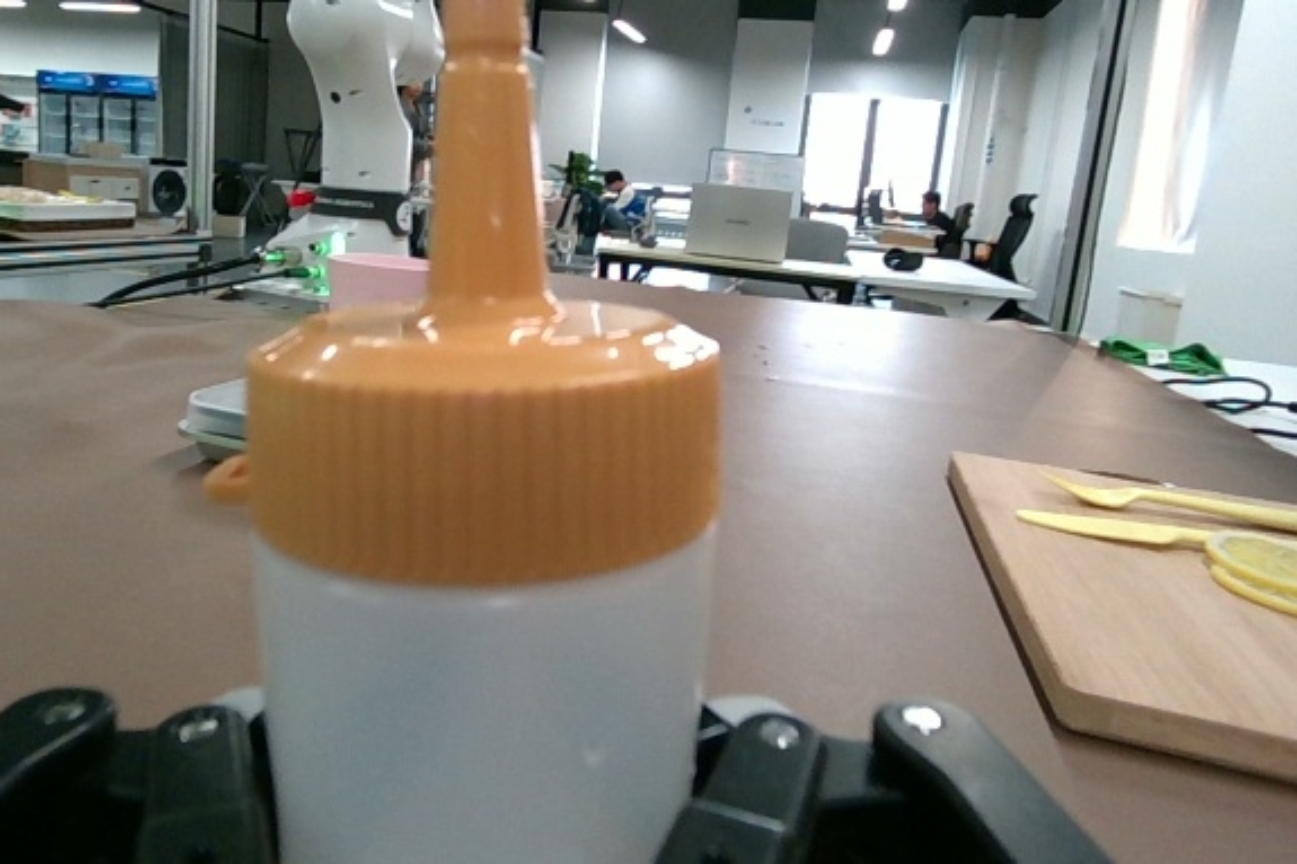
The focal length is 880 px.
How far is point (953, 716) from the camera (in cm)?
10.1
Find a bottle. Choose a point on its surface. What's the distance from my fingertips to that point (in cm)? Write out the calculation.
Where the fingertips would meet: pixel (523, 646), depth ≈ 16.4 cm
Bottle: pixel (477, 472), depth ≈ 8.1 cm
Ahead = object depth - fingertip depth = 8.1 - 16.4 = -8.3 cm
Right of the fingertips ≈ 0.1 cm
Down from the fingertips ≈ -4.6 cm
Total distance = √(ahead² + right² + down²) = √((-8.3)² + 0.1² + (-4.6)²) = 9.5 cm
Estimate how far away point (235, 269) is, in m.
1.104
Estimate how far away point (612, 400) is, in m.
0.085
